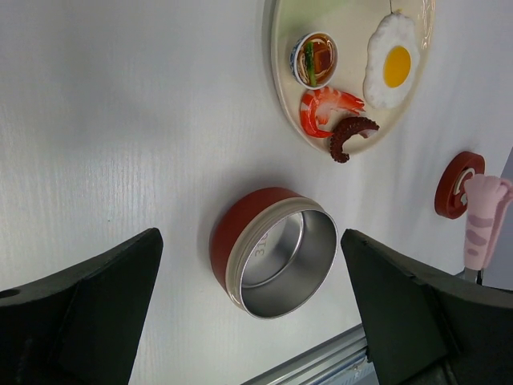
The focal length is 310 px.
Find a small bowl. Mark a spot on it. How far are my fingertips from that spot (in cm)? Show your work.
Where the fingertips would meet: pixel (253, 236), depth ~ 14.9 cm
Small bowl: pixel (273, 246), depth ~ 32.0 cm
Ahead = object depth - fingertip depth = 32.0 - 14.9 = 17.1 cm
Right of the fingertips ~ 1.8 cm
Down from the fingertips ~ 3.3 cm
Total distance = sqrt(ahead**2 + right**2 + down**2) = sqrt(17.1**2 + 1.8**2 + 3.3**2) = 17.5 cm
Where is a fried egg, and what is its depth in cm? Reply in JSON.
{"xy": [393, 51], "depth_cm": 30.7}
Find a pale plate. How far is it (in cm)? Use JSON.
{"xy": [351, 20], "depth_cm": 27.3}
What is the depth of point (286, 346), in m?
0.415
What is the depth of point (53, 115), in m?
0.184
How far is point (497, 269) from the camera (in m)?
0.725
